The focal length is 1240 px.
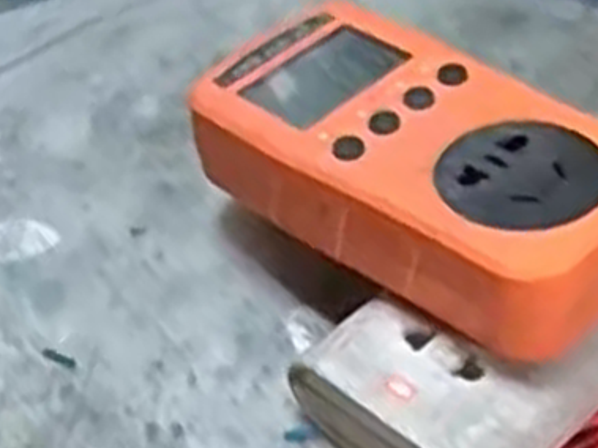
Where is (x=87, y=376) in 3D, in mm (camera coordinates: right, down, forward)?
(-59, 42, 345)

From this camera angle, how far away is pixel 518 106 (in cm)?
33.3

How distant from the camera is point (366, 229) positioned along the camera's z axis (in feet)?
1.05

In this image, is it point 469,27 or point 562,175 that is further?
point 469,27

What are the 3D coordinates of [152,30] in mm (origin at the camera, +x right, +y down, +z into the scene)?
(-54, -71, 447)

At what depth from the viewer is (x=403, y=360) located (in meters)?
0.32

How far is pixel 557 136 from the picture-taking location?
0.32 m

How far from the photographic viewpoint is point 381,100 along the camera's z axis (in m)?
0.34

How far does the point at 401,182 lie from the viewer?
315 mm

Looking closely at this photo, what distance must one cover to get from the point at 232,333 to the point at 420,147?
80mm

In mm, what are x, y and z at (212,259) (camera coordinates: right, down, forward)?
(-26, 11, 376)

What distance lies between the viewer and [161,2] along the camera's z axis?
0.46m

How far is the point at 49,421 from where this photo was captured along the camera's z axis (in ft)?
1.11

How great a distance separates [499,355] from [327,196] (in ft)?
0.19

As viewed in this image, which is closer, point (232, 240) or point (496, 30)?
point (232, 240)

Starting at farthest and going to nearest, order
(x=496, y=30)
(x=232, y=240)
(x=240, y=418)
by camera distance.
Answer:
(x=496, y=30)
(x=232, y=240)
(x=240, y=418)

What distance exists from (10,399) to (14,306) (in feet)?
0.10

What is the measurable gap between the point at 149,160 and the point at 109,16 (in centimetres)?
7.6

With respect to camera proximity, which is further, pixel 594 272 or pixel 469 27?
pixel 469 27

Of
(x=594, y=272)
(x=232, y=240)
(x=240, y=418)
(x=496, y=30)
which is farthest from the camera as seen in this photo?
(x=496, y=30)

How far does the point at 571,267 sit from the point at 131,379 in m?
0.13

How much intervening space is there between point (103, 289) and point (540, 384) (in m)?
0.13

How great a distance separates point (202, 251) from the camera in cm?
37.8
